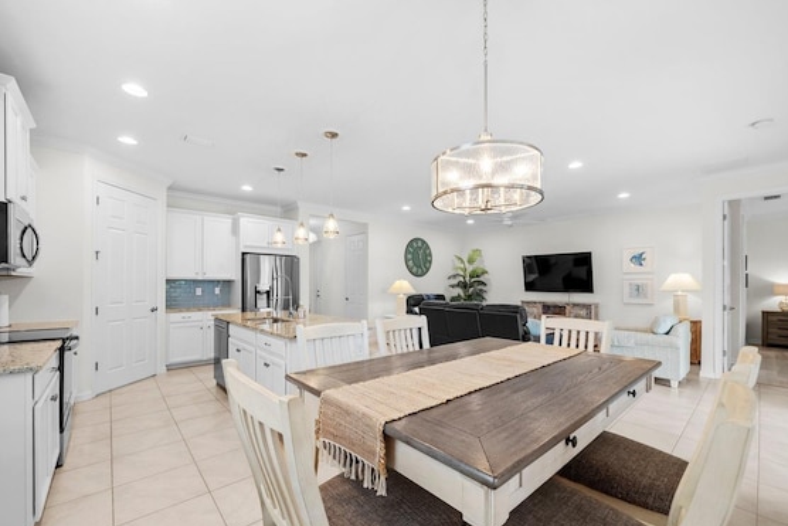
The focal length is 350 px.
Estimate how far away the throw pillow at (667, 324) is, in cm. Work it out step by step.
Opposite edges: (652, 322), (679, 322)
Physical size ≈ 30.5 cm
Size in the image = 679 - 652 = 27 px
Depth = focal length · physical size / size in the image = 350 · 30.5 / 27 = 395.4 cm
